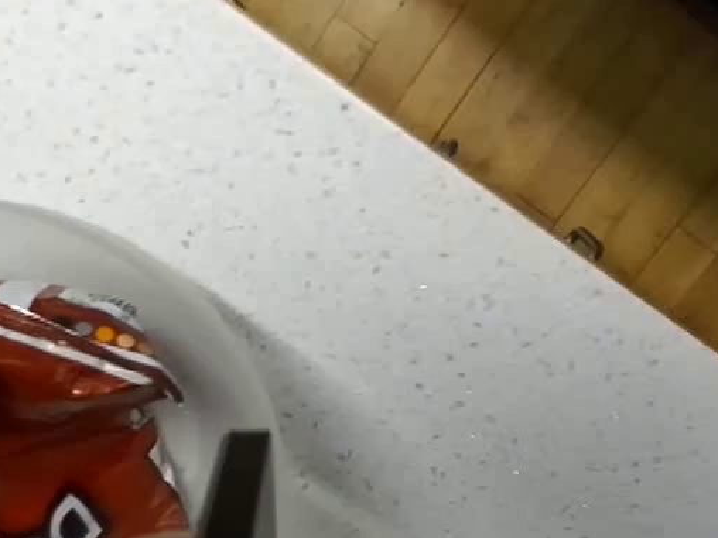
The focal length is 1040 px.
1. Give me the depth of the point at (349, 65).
about 1153mm
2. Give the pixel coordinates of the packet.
(9, 418)
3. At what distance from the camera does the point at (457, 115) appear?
about 1158mm
